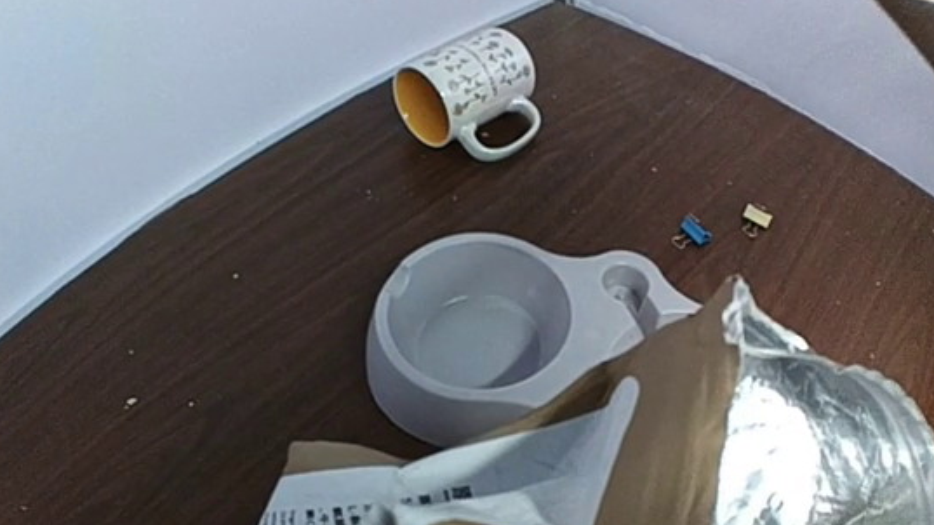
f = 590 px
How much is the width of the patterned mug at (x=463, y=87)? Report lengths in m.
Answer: Approx. 0.139 meters
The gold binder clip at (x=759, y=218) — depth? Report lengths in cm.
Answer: Approx. 49.7 centimeters
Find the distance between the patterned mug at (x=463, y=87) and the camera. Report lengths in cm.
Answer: Approx. 50.4 centimeters
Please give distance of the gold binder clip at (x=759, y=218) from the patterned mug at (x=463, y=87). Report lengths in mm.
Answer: Approx. 299 millimeters
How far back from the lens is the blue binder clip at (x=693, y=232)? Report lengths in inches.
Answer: Approx. 19.1 inches
